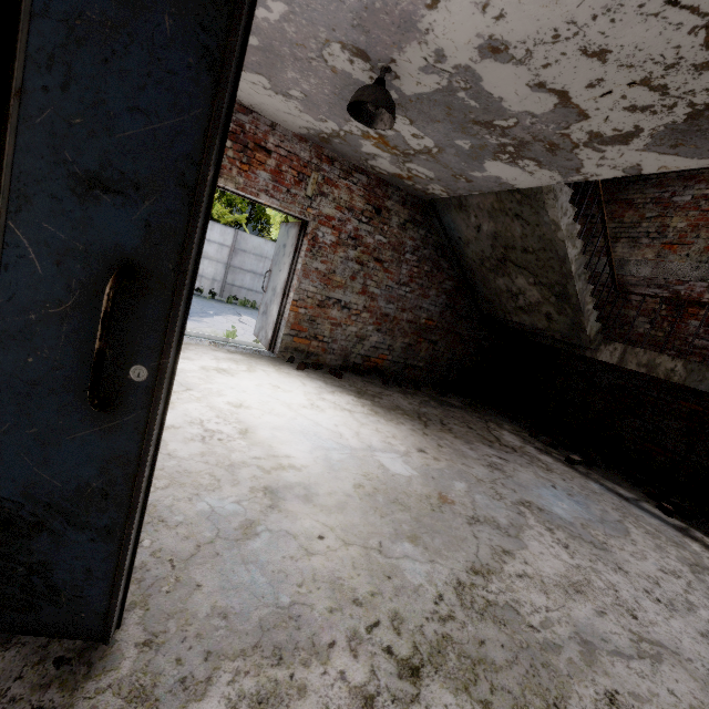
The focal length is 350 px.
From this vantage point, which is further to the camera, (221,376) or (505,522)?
(221,376)

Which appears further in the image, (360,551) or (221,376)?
(221,376)

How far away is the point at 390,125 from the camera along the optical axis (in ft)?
10.2

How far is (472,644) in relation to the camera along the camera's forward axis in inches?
65.6

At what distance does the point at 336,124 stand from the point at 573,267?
11.7ft

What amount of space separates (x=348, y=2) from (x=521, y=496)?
4.19 metres

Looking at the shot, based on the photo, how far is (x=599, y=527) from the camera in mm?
3258

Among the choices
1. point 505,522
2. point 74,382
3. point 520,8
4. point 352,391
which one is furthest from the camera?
point 352,391

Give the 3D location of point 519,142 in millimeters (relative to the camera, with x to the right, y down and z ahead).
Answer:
(1589, -2049, 3424)

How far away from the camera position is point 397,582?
1.90 meters

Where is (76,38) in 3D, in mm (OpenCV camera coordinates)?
(-670, -764, 856)

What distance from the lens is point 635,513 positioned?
12.7 feet

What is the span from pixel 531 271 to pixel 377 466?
4.12 meters

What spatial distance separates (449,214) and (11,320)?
6.07 meters

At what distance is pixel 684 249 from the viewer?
6.17 meters

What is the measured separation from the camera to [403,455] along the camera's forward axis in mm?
3502

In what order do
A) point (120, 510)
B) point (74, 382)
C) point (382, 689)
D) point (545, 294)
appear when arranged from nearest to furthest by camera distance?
point (74, 382)
point (120, 510)
point (382, 689)
point (545, 294)

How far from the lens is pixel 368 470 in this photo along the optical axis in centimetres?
300

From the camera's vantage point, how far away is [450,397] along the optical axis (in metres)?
6.76

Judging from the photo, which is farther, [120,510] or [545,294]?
[545,294]

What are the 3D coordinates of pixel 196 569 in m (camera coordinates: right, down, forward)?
(-0.72, 0.98, 1.61)

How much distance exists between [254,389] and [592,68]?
3915 mm

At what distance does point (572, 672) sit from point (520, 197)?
4.79m
